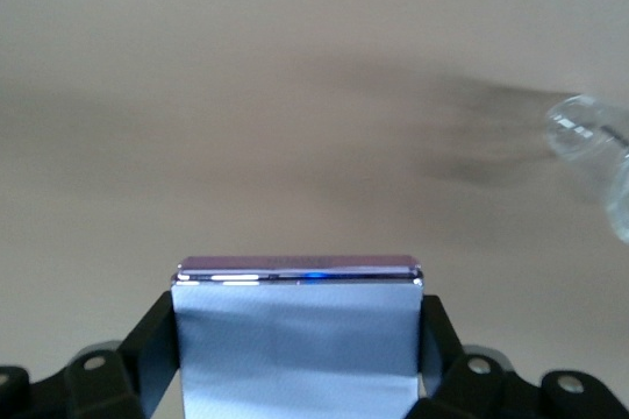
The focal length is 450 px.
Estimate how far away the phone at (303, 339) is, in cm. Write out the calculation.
True size ≈ 7.4 cm
Opposite edges: (178, 339), (417, 339)
Size in the image = 417 - 178 = 239 px
Depth = focal length · true size / size in the image = 450 · 7.4 / 239 = 13.9 cm
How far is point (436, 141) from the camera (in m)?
0.44
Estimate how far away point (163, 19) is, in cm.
38.7
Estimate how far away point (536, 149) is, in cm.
44.4
